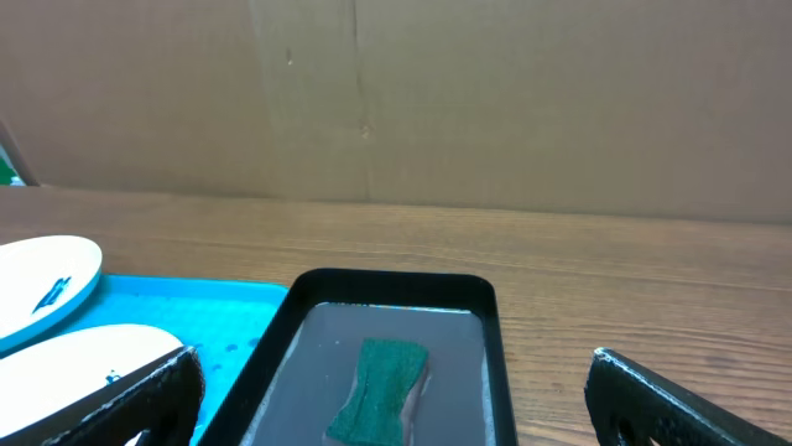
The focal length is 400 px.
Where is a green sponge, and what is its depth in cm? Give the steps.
Position in the image: (373, 421)
Edge pixels: (353, 388), (414, 406)
Span in pixels = √((414 - 353)² + (406 - 388)²) = 64 px
Actual span ≈ 4.5 cm
Distance from the camera = focal length × actual span / span in pixels = 400 × 4.5 / 64 = 28.1 cm
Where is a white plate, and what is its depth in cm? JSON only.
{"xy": [51, 265], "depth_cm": 45.8}
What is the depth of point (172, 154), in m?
0.692
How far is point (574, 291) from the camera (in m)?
0.423
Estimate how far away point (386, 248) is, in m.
0.521
